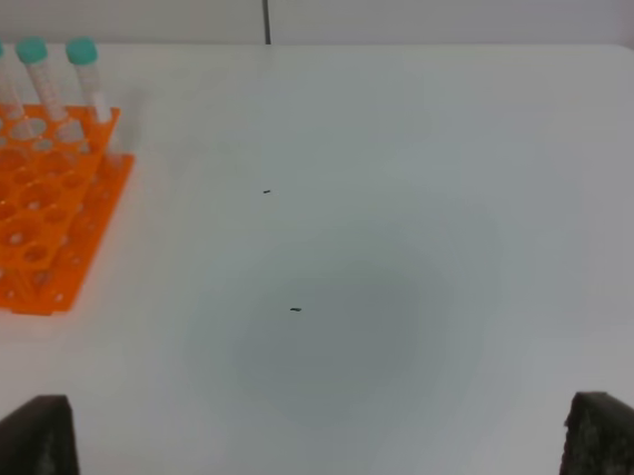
**To put the green cap seen at (80, 49) at the image centre by sliding the object itself, should it move left or right?**
right

**Is it true that the green cap seen at (80, 49) is anywhere but the right half of the image?**
yes

